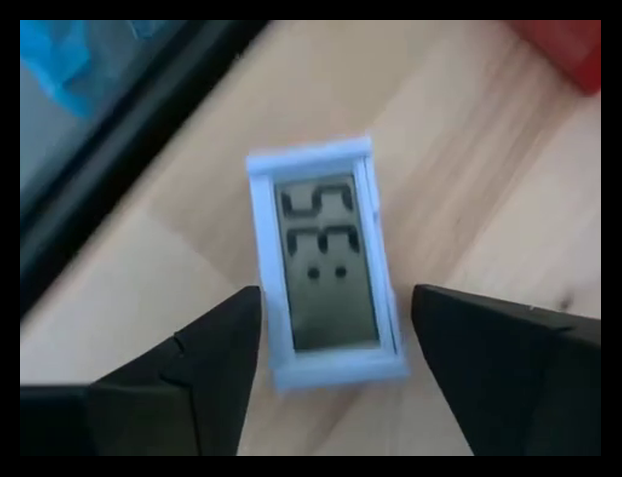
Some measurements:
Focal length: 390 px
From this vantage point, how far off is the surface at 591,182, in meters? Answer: 0.114
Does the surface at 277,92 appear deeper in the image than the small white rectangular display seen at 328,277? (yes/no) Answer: yes
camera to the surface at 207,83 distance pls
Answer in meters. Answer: 0.133
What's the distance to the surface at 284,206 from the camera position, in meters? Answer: 0.108
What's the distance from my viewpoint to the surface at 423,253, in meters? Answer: 0.115
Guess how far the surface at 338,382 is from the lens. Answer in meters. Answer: 0.102
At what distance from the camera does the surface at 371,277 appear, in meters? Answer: 0.103
